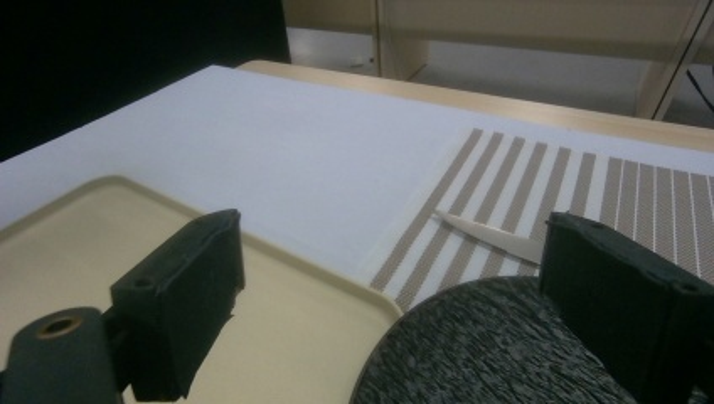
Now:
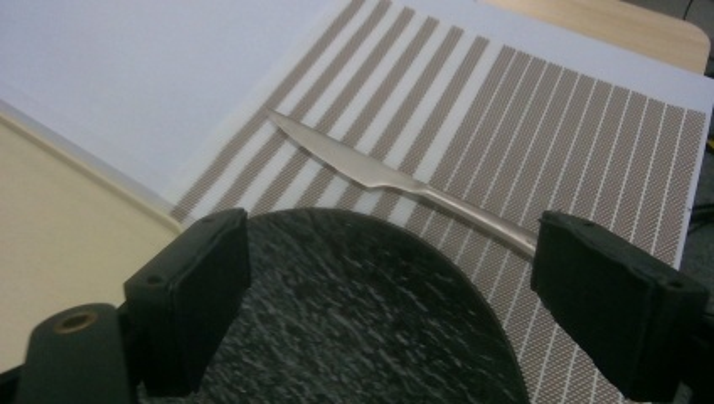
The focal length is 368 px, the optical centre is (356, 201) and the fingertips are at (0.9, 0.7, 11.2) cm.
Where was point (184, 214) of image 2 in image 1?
[380, 288]
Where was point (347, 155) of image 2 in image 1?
[511, 240]
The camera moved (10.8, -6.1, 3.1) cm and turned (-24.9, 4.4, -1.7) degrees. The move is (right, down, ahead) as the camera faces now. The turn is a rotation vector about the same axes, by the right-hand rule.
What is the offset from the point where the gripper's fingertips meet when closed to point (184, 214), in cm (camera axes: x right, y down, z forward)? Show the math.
Same point in image 1: (380, 288)
Lens distortion: small
Without the rotation = (380, 288) rotated by (24.9, -4.4, 1.7) degrees = (351, 126)
Parallax in x = 351 - 184 = 167 px
Pixels from centre = 351 - 356 = -5 px
Depth = (focal length * move right - pixels from centre * move ahead) / parallax = (368 * 10.8 - (-5) * 3.1) / 167 = (3974.4 - (-15.5)) / 167 = 3989.9 / 167 = 23.9 cm
Right of the camera = (x - centre x) * depth / focal length = (184 - 356) * 23.9 / 368 = -11.2 cm
Down from the camera = (y - centre y) * depth / focal length = (214 - 201) * 23.9 / 368 = 0.8 cm
From the fingertips = (right, down, depth) - fingertips = (-11.2, 0.8, 23.9) - (0.9, 0.7, 11.2) = (-12.1, 0.1, 12.7) cm
Between the fingers? no
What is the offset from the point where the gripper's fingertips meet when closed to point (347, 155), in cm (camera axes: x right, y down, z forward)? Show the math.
Same point in image 1: (511, 240)
Lens distortion: small
Without the rotation = (511, 240) rotated by (24.9, -4.4, 1.7) degrees = (486, 81)
Parallax in x = 486 - 347 = 139 px
Pixels from centre = 486 - 356 = 130 px
Depth = (focal length * move right - pixels from centre * move ahead) / parallax = (368 * 10.8 - 130 * 3.1) / 139 = (3974.4 - 403) / 139 = 3571.4 / 139 = 25.7 cm
Right of the camera = (x - centre x) * depth / focal length = (347 - 356) * 25.7 / 368 = -0.6 cm
Down from the camera = (y - centre y) * depth / focal length = (155 - 201) * 25.7 / 368 = -3.2 cm
From the fingertips = (right, down, depth) - fingertips = (-0.6, -3.2, 25.7) - (0.9, 0.7, 11.2) = (-1.5, -3.9, 14.5) cm
Between the fingers? no
